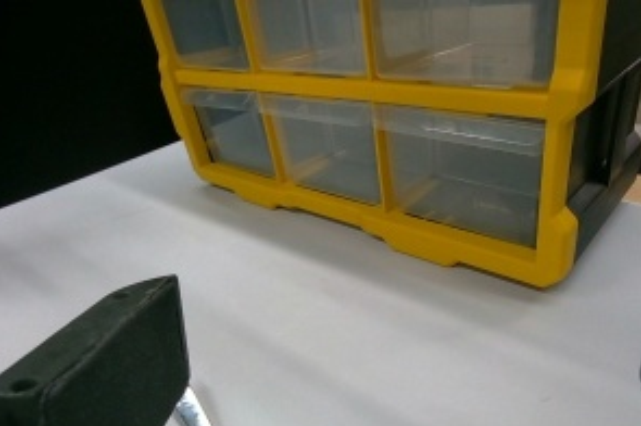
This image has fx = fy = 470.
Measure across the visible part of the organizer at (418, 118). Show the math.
Actual size ≈ 40.7 cm
Edges: (185, 143), (639, 143)
Apparent size = 639 - 185 = 454 px
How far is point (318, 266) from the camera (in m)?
0.35
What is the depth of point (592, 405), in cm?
21.4
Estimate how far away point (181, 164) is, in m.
0.58
